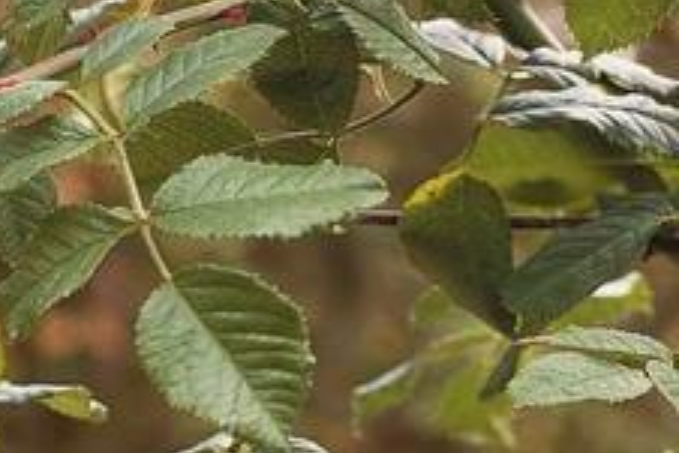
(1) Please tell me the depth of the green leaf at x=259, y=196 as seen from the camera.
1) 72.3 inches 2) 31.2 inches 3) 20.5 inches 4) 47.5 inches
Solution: 2) 31.2 inches
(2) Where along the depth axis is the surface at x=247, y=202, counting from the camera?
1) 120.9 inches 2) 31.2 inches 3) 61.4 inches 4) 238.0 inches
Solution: 2) 31.2 inches
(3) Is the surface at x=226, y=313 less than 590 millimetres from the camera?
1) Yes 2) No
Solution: 2) No
